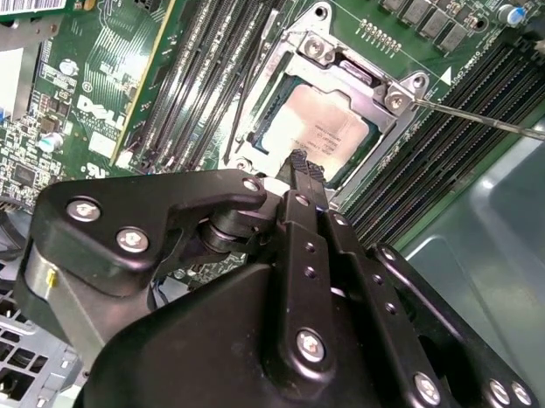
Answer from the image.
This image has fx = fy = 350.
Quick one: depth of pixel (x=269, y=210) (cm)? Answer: around 11.9 cm
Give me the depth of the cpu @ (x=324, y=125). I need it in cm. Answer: around 16.9 cm
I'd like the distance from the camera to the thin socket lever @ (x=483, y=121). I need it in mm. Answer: around 123 mm
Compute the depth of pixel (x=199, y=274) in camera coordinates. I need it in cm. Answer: around 24.1 cm
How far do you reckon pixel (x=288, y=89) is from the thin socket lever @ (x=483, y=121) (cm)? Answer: around 8.4 cm
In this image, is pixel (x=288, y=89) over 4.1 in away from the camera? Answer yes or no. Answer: yes
